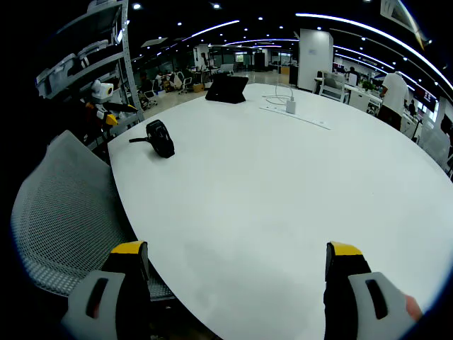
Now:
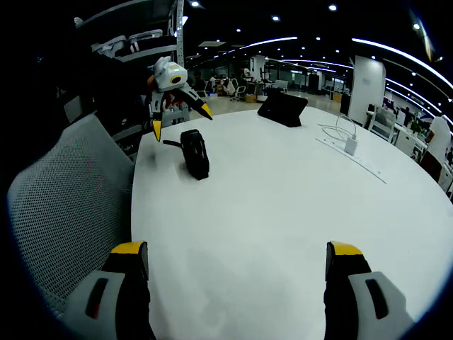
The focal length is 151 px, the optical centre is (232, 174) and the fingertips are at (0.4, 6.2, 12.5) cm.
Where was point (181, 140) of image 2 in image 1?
[147, 131]
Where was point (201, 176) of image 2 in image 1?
[169, 155]
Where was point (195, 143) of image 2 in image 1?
[160, 129]
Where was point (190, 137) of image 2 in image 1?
[154, 125]
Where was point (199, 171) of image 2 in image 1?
[166, 151]
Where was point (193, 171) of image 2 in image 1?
[161, 152]
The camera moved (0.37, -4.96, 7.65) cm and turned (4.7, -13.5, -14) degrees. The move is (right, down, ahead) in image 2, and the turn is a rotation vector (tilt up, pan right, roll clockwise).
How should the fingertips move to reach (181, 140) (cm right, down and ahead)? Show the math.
Same point in image 1: (147, 131)
Lens distortion: too large to triangulate
Estimated depth ≈ 29.5 cm
Right of the camera ≈ -10.5 cm
Down from the camera ≈ -7.0 cm
From the fingertips = (right, down, depth) - fingertips = (-10.5, -7.0, 29.5) - (0.4, 6.2, 12.5) = (-10.9, -13.2, 17.0) cm
Would closing now pinch that exact spot? no
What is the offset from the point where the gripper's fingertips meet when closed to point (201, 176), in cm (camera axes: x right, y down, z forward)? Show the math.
Same point in image 1: (169, 155)
Lens distortion: too large to triangulate
Estimated depth ≈ 30.5 cm
Right of the camera ≈ -6.3 cm
Down from the camera ≈ 0.6 cm
From the fingertips = (right, down, depth) - fingertips = (-6.3, 0.6, 30.5) - (0.4, 6.2, 12.5) = (-6.7, -5.6, 18.0) cm
Would closing now pinch that exact spot? no
